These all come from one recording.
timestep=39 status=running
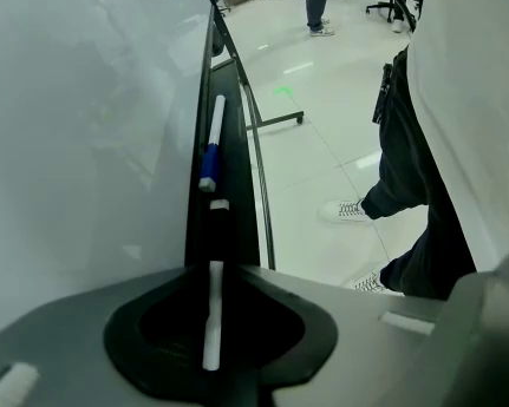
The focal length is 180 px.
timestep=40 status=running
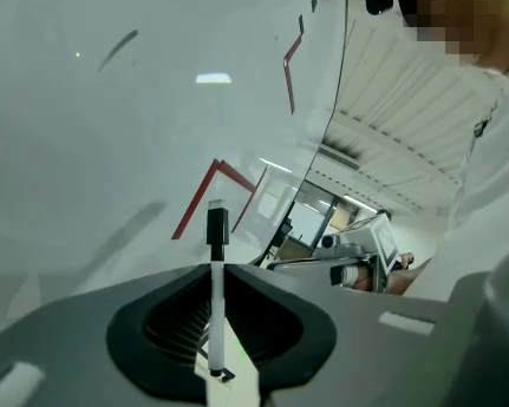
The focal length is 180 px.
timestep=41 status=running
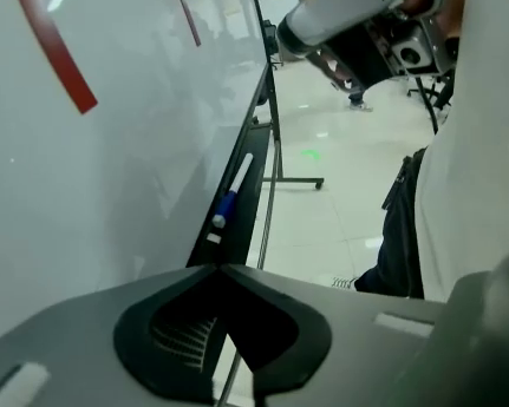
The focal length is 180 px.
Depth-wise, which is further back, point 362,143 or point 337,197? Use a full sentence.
From the camera's viewpoint, the farther of point 362,143 and point 337,197 is point 362,143.
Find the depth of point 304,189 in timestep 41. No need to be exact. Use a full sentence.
The photo places point 304,189 in timestep 41 at a depth of 133 cm.
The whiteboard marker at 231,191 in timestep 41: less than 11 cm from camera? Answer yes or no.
no
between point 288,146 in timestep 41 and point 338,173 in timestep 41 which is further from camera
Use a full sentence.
Checking point 288,146 in timestep 41 against point 338,173 in timestep 41, the farther from the camera turns out to be point 288,146 in timestep 41.
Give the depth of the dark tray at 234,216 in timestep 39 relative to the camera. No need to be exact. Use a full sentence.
The range from the camera to the dark tray at 234,216 in timestep 39 is 13 cm.
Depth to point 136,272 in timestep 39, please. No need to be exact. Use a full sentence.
Seen from the camera, point 136,272 in timestep 39 lies at a depth of 7 cm.
